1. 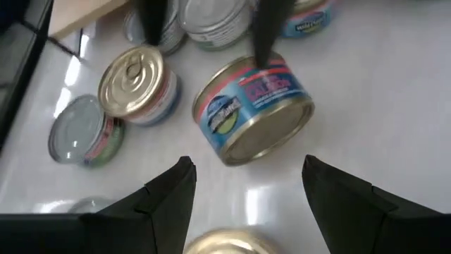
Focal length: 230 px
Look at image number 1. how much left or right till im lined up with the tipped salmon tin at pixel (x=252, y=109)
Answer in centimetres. 0.5 centimeters to the right.
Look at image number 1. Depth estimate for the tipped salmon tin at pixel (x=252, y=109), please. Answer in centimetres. 14.0 centimeters.
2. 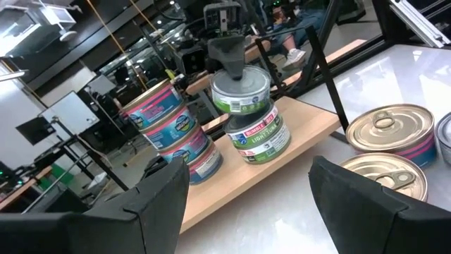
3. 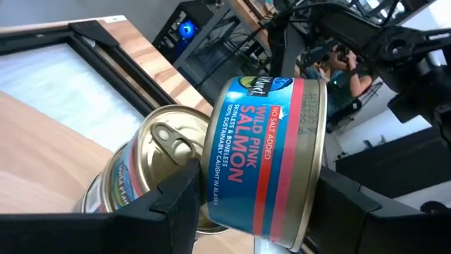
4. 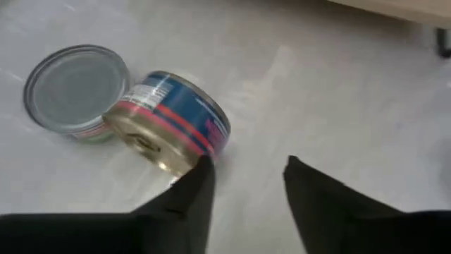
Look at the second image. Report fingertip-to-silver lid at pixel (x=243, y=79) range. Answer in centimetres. 23.6 centimeters, roughly.
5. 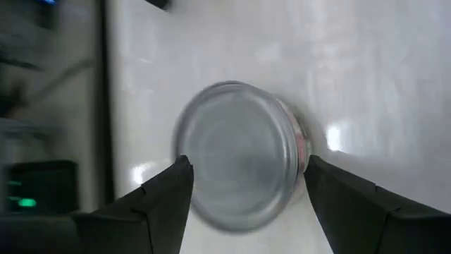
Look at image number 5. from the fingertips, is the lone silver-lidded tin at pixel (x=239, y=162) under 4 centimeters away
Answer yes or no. yes
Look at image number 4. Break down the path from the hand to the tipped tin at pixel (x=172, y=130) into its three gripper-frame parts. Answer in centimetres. Head 4.1 centimeters to the left, 1.0 centimeters up and 2.4 centimeters forward.
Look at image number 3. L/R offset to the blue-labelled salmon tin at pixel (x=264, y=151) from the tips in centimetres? Something like 0.4 centimeters to the right.
